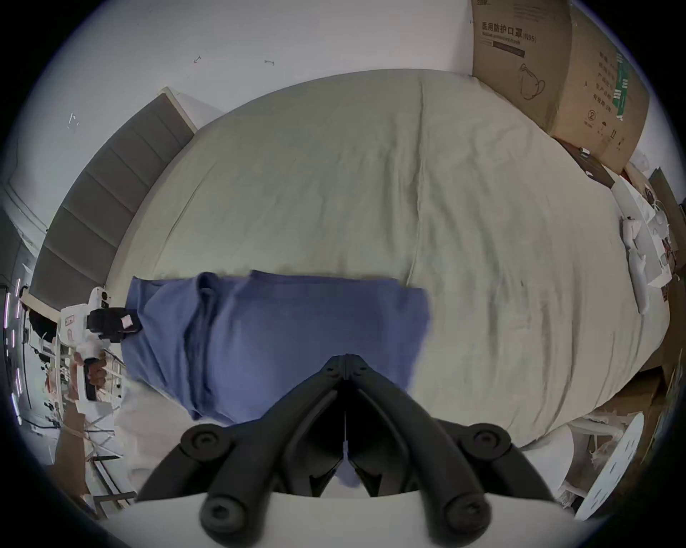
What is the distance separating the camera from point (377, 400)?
0.216 feet

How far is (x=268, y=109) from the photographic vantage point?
52.7cm

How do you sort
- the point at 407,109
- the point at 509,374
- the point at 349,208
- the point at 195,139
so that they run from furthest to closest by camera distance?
the point at 195,139, the point at 407,109, the point at 349,208, the point at 509,374

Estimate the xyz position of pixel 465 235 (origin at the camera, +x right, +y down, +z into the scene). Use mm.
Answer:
(135, -43, 196)

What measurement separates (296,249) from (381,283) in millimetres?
109

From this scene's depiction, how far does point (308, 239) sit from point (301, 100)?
57.9 cm

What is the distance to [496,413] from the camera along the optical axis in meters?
0.120

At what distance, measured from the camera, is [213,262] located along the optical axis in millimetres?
261

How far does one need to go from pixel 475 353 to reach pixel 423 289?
0.259ft

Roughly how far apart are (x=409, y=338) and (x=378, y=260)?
0.277 feet

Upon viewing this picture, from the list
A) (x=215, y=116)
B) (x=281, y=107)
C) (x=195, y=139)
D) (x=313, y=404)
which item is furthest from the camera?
(x=215, y=116)

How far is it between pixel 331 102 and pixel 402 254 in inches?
20.01

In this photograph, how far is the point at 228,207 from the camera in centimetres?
30.6

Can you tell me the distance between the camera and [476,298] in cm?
16.9

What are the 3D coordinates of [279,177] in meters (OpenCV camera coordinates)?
(-0.106, -0.163, 0.306)

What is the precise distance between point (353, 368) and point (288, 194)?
0.874 ft

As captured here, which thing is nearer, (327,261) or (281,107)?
(327,261)

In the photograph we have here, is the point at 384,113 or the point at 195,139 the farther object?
the point at 195,139

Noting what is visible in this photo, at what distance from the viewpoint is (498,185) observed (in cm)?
21.5

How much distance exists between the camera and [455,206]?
21.3cm

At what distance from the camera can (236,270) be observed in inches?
9.61

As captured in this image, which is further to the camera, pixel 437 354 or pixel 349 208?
pixel 349 208

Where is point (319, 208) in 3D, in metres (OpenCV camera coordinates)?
(-0.030, -0.086, 0.254)
